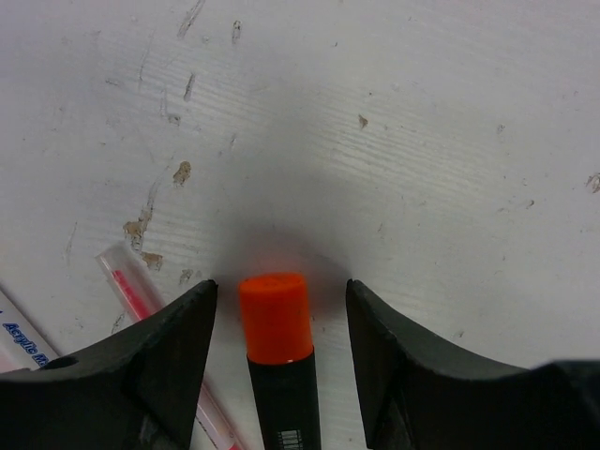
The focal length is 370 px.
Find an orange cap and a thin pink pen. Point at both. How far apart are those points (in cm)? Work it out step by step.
Orange cap: at (274, 299), depth ≈ 13.6 cm
Thin pink pen: at (134, 288), depth ≈ 14.8 cm
Offset across the image ≈ 5.8 cm
Depth offset = 14.8 - 13.6 = 1.2 cm
Straight-line distance = sqrt(offset across the image^2 + depth offset^2) = sqrt(5.8^2 + 1.2^2) = 5.9 cm
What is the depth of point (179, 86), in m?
0.130
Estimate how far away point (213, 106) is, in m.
0.132
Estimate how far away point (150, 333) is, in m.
0.091
